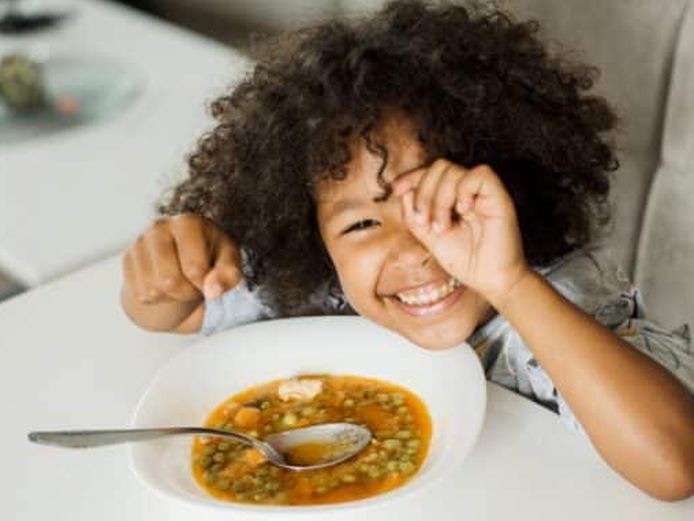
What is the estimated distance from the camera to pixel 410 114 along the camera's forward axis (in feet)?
3.00

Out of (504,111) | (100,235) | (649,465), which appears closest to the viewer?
(649,465)

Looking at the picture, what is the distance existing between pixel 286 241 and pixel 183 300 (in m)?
0.12

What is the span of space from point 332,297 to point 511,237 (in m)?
0.37

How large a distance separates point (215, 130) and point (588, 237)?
1.42 feet

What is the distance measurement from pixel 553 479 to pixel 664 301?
459 mm

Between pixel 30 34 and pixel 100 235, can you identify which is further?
pixel 30 34

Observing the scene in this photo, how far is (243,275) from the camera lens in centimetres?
111

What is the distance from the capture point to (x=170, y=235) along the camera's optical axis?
1.02 m

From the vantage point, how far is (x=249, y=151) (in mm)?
1039

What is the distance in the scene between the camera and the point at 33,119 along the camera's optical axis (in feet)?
5.46

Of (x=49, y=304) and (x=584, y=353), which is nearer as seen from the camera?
(x=584, y=353)

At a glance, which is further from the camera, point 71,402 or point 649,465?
point 71,402

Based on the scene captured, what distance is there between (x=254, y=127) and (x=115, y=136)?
640 millimetres

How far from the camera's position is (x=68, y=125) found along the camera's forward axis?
1635mm

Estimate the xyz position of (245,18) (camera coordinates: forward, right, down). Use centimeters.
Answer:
(233, -23, -56)

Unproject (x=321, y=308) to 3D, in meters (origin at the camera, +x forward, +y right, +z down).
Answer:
(1.14, -0.03, 0.05)

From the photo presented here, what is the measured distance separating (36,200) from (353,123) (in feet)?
2.29

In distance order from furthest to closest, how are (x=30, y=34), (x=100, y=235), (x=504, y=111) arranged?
(x=30, y=34)
(x=100, y=235)
(x=504, y=111)

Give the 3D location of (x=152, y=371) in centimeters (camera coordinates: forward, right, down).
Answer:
(100, -19, 11)

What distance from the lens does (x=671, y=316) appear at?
1.17 m

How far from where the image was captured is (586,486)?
2.58 feet

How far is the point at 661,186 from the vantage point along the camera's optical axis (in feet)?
3.69
